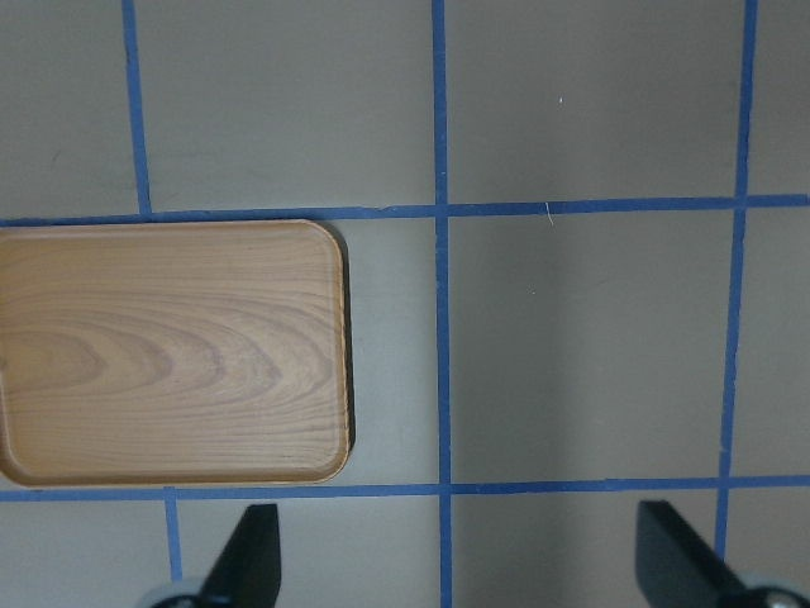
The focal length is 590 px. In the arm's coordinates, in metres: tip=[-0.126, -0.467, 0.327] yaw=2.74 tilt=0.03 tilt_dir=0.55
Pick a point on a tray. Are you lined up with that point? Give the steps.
Tray: at (172, 354)
Where the gripper would land: (431, 321)
Gap right in the image: about -0.220 m
Gap up in the image: about -0.026 m
Image right, in the arm's axes = (cos(yaw), sin(yaw)) = (cos(2.74), sin(2.74)) = (-0.920, 0.391)
Image up, in the arm's axes = (-sin(yaw), cos(yaw)) = (-0.391, -0.920)
Move = gap right * image right + gap up * image up = -0.220 * (-0.920, 0.391) + (-0.026) * (-0.391, -0.920) = (0.213, -0.062) m
Target = tip + move = (-0.126, -0.467) + (0.213, -0.062) = (0.087, -0.529) m
Distance to move = sqrt(0.213^2 + (-0.062)^2) = 0.222 m
Lined up (within 0.02 m)? 0.222 >= 0.02, so no
